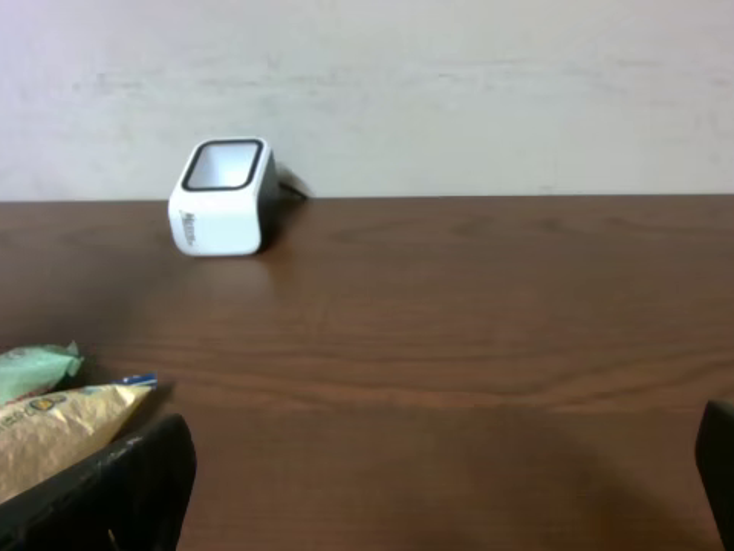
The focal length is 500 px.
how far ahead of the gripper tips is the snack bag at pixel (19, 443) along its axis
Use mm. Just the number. 119
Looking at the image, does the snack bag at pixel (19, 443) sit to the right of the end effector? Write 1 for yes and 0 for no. 0
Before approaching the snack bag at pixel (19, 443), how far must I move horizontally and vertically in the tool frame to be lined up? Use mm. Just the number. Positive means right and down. -213, 112
